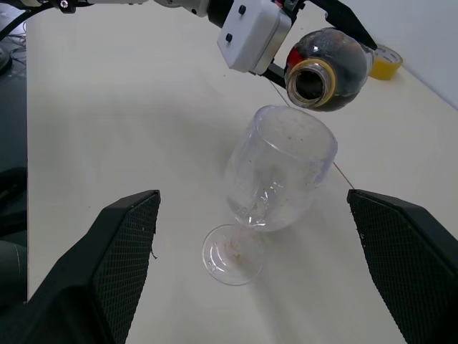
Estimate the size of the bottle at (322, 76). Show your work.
Physical span ≈ 5.3 cm
Edges: (307, 107), (343, 34)
Span in pixels = √((343 - 307)² + (107 - 34)²) = 81 px
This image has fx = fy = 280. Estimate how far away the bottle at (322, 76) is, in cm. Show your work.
Distance = focal length · physical span / span in pixels = 280 · 5.3 / 81 = 18.3 cm
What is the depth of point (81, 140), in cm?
36.1
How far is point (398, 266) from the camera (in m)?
0.074
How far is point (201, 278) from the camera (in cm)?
28.5
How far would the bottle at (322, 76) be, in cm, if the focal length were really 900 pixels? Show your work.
Distance = focal length · physical span / span in pixels = 900 · 5.3 / 81 = 58.9 cm
